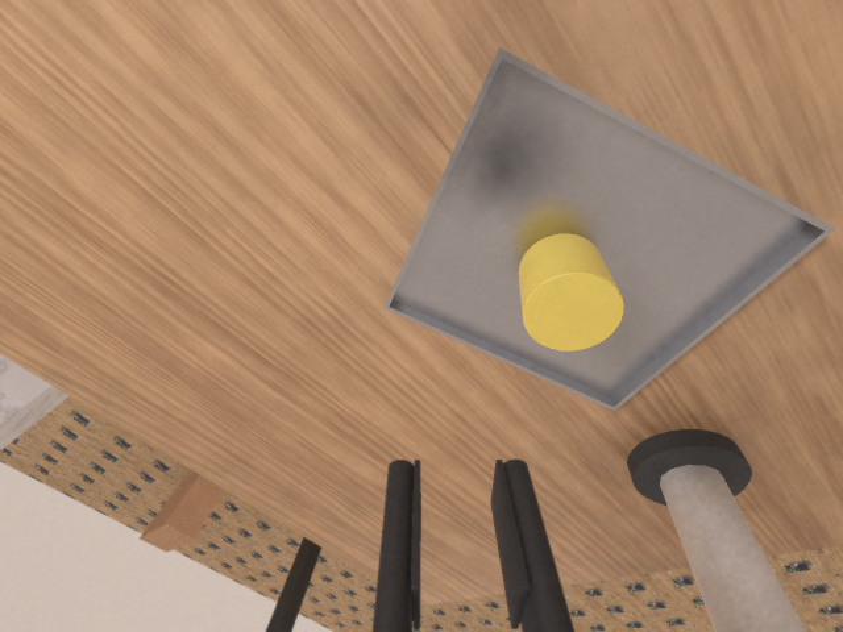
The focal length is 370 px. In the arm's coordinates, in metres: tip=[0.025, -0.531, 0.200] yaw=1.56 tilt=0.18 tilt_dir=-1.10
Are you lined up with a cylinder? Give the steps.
Cylinder: at (568, 294)
Going straight down, the gripper lands at: (478, 261)
Offset right in the picture ~ 0.050 m
Offset up in the picture ~ 0.011 m, ignoring height (the point only appears below the landing spot because of the viewpoint)
Picture right, in the arm's axes = (cos(yaw), sin(yaw)) = (cos(1.56), sin(1.56)) = (0.011, 1.000)
Picture up, in the arm's axes = (-sin(yaw), cos(yaw)) = (-1.000, 0.011)
Move = offset right * picture right + offset up * picture up = 0.050 * (0.011, 1.000) + 0.011 * (-1.000, 0.011) = (-0.010, 0.050) m
New position = tip + move = (0.025, -0.531) + (-0.010, 0.050) = (0.015, -0.481) m
Distance to move = sqrt((-0.010)**2 + 0.050**2) = 0.051 m
Lined up (within 0.02 m)? 0.051 >= 0.02, so no
